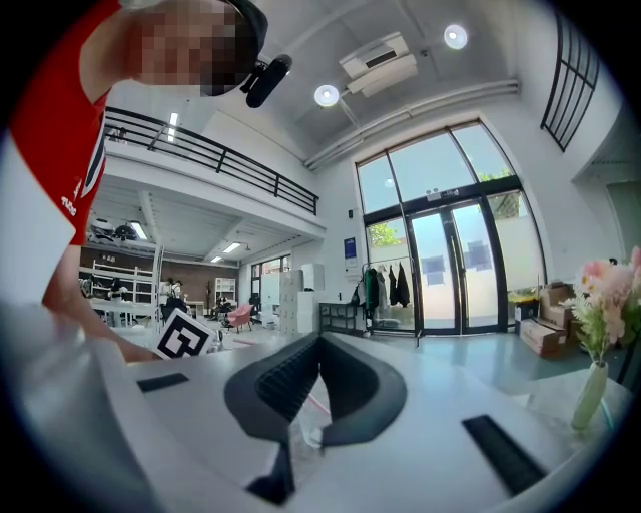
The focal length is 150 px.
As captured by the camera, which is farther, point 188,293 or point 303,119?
point 188,293

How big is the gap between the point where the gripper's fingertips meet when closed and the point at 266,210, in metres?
3.02

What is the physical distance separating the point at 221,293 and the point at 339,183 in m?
6.38

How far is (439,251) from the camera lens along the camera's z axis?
2.46m

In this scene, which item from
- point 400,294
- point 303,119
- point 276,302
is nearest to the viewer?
point 400,294

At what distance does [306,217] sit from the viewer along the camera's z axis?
135.37 inches

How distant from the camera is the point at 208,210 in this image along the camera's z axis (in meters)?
2.54

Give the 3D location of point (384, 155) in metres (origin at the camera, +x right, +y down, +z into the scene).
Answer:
(1.630, -2.649, 3.400)

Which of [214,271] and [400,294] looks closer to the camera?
[400,294]

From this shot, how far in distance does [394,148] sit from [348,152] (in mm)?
1257

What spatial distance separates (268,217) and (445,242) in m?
3.42

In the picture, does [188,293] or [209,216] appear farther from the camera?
[188,293]

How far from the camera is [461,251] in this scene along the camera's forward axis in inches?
86.20

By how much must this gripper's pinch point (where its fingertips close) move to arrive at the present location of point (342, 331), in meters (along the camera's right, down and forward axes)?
(0.423, 1.545, 2.883)

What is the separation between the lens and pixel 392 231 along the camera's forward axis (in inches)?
121.19

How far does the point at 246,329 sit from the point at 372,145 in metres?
6.37

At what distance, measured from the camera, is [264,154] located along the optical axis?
3.21 meters

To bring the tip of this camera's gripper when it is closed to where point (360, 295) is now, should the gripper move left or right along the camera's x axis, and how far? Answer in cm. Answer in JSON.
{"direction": "right", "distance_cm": 73.4}

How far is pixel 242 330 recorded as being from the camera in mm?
4046

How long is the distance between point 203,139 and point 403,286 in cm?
469.4

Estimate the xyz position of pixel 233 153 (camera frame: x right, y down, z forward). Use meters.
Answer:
(-1.788, -2.064, 2.447)

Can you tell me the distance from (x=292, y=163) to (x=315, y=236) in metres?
2.25

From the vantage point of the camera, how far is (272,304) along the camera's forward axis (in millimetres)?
4880

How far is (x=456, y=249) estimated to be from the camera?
7.380 feet

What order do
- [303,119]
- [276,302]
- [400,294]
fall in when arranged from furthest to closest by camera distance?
1. [276,302]
2. [303,119]
3. [400,294]

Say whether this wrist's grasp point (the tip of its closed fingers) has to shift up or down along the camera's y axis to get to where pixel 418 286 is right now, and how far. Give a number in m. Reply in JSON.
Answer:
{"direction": "down", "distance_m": 0.524}

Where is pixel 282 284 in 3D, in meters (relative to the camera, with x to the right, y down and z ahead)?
(-1.098, 0.786, 4.080)
